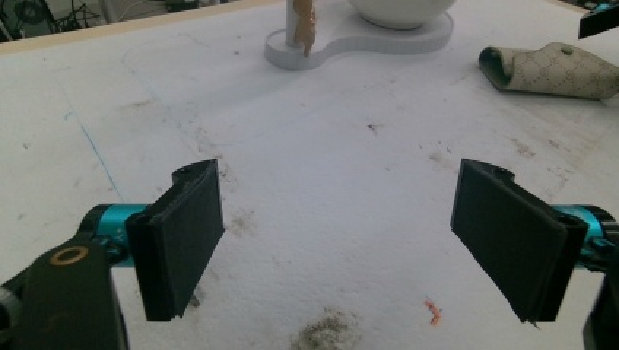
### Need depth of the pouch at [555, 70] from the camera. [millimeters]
Maybe 282 millimeters.

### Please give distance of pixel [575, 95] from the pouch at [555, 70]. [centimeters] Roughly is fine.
Roughly 4 centimeters.

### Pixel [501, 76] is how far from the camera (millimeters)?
About 300 millimeters from the camera.

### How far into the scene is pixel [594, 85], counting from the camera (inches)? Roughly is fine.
11 inches, roughly.

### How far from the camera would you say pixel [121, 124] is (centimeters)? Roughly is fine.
Around 22 centimeters.

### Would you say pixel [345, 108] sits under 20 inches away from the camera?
yes

